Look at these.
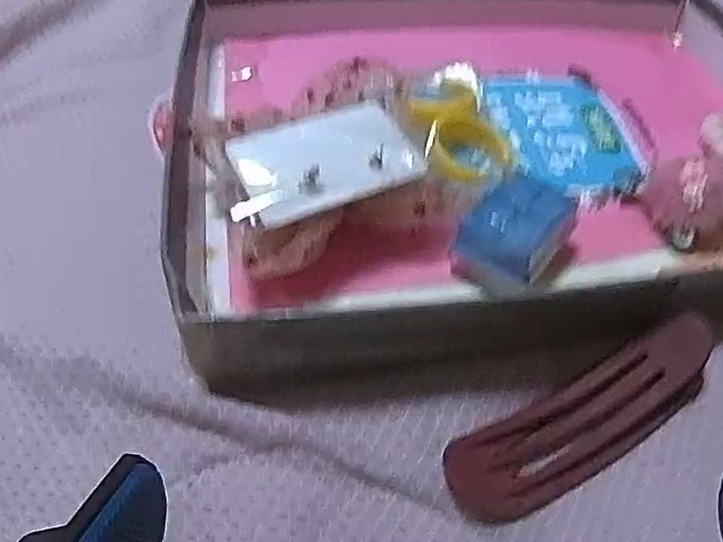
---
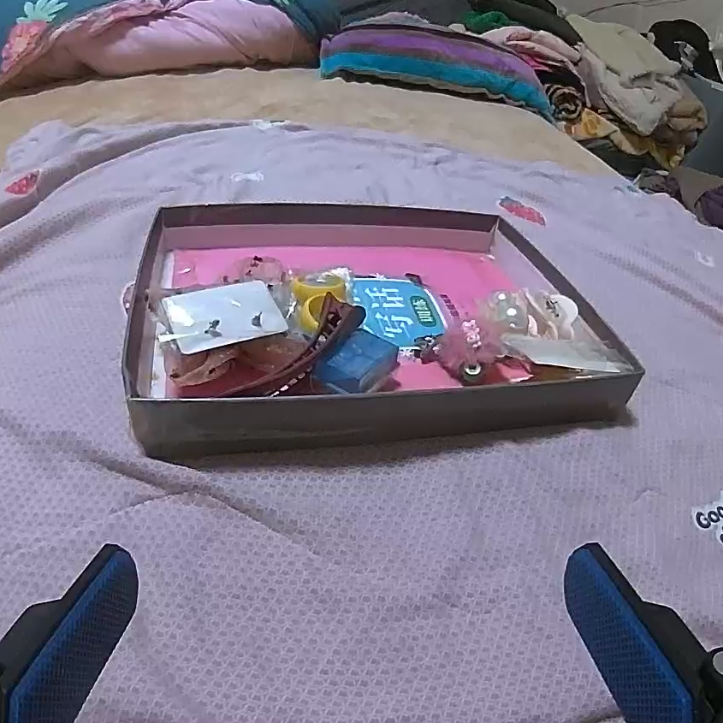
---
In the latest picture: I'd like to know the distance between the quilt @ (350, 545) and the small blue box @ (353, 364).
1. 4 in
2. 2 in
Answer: 1
